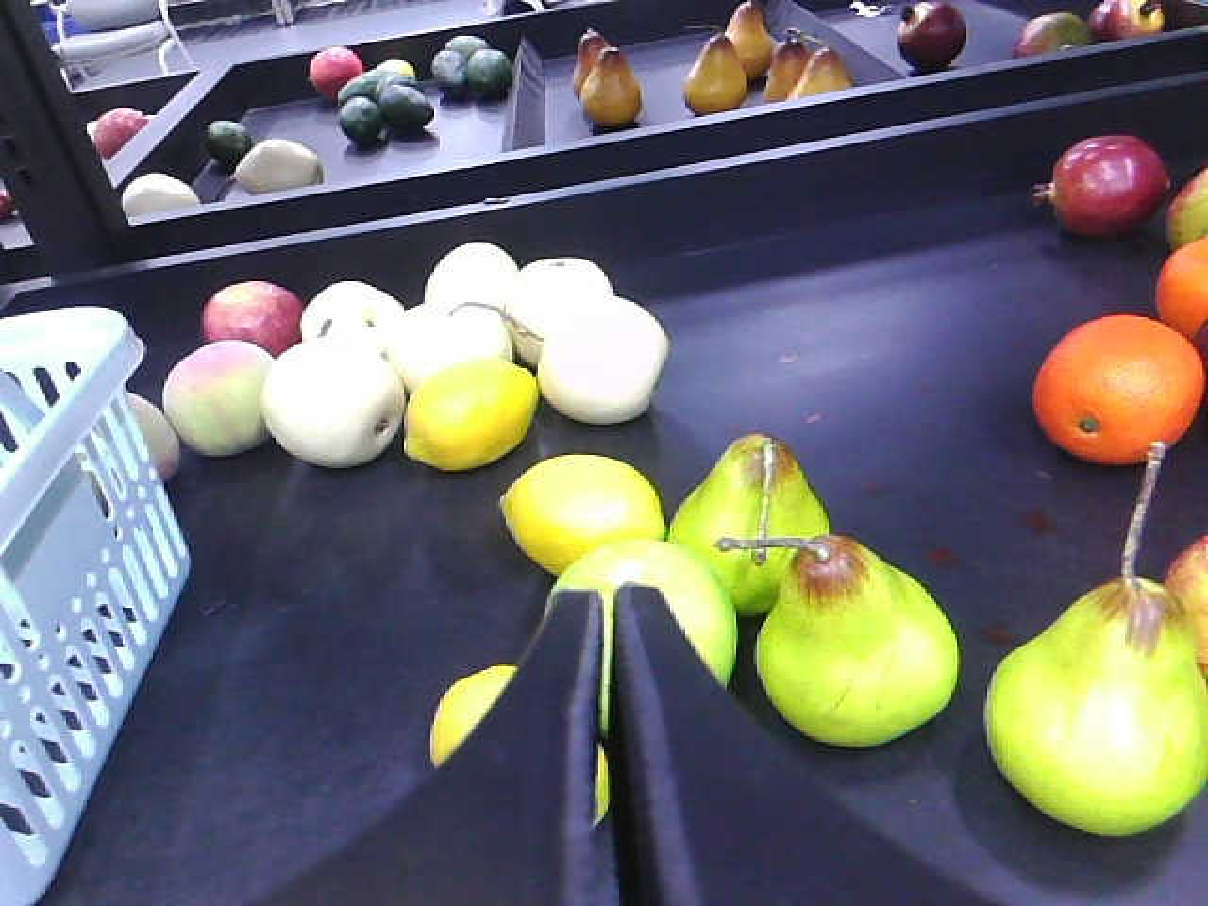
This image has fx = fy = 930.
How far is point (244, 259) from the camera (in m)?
0.782
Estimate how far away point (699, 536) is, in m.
0.427
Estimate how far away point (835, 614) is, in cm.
34.9
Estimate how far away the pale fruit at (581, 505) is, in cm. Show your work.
Physical size ≈ 7.7 cm
Endpoints: (509, 530), (651, 482)
Size in pixels = √((651 - 509)² + (530 - 482)²) = 150 px
Distance from the camera = focal length · physical size / size in pixels = 930 · 7.7 / 150 = 47.7 cm
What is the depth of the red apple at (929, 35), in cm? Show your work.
Physical size ≈ 7.9 cm
Endpoints: (897, 35), (965, 35)
Size in pixels = 965 - 897 = 68 px
Distance from the camera = focal length · physical size / size in pixels = 930 · 7.9 / 68 = 108.0 cm
